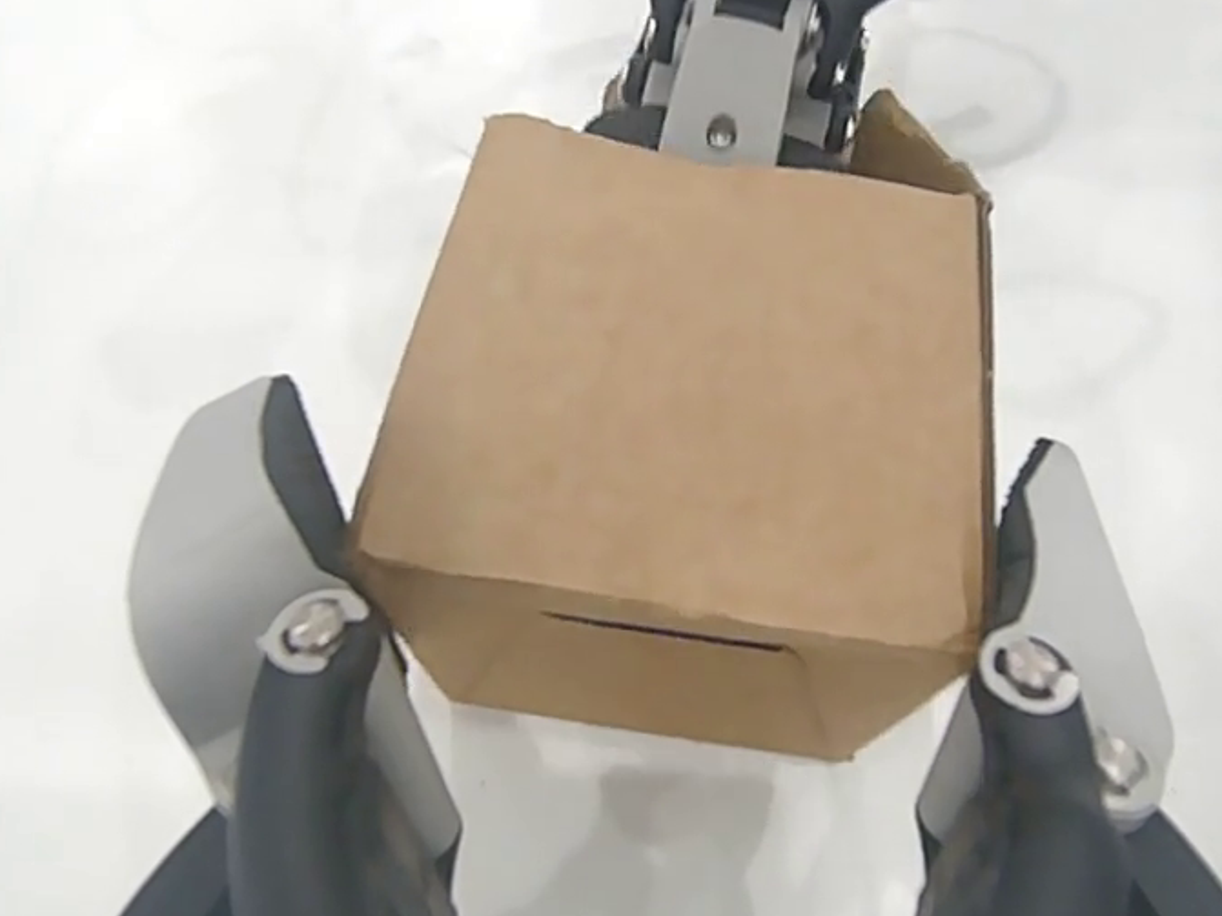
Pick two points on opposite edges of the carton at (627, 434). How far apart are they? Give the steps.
True size: about 8.0 cm
Endpoints: (382, 423), (990, 451)
Apparent size = sqrt((990 - 382)^2 + (451 - 423)^2) = 609 px
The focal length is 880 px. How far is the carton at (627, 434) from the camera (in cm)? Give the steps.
Distance = focal length * true size / apparent size = 880 * 8.0 / 609 = 11.6 cm
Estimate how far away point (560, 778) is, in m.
0.170
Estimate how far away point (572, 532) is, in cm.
10.8
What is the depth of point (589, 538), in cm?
10.8
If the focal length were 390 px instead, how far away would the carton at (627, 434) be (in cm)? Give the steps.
Distance = focal length * true size / apparent size = 390 * 8.0 / 609 = 5.1 cm
